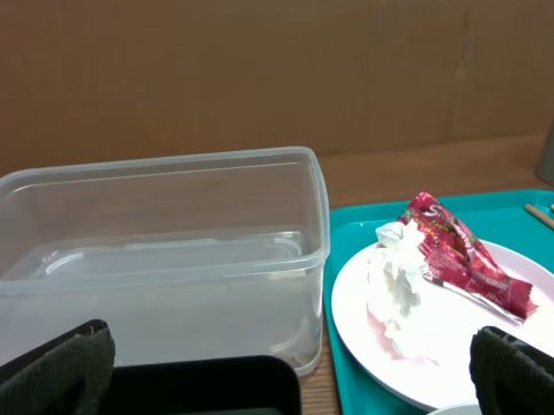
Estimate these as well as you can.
Estimate how far the red snack wrapper near (466, 259) sits to the left or right of the gripper tips. Report lengths in centimeters.
Answer:
right by 15.0
Would the gripper have to move left or right to meet the tissue wad near (399, 268)?
Answer:
right
How far ahead of the fingertips is the tissue wad near (399, 268), measured along the gripper's pointing direction? Report lengths in centimeters. Number only.
Answer:
17.1
